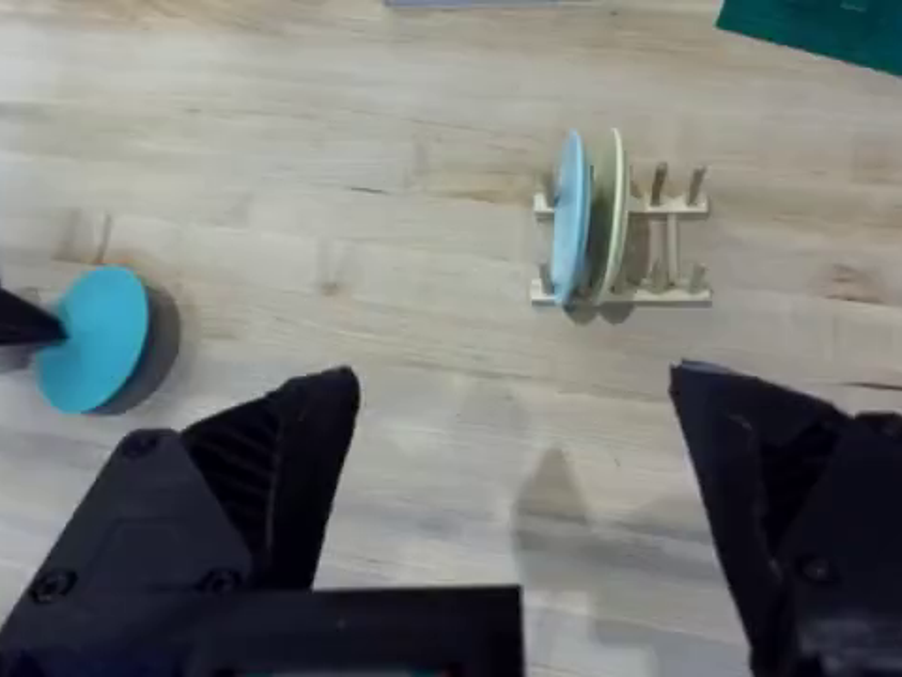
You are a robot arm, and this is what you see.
Q: length the turquoise plate please
In cm, please. Roughly is fine.
A: 12
Q: At what distance from the camera does the turquoise plate appear? In cm, please. Roughly is fine.
A: 53
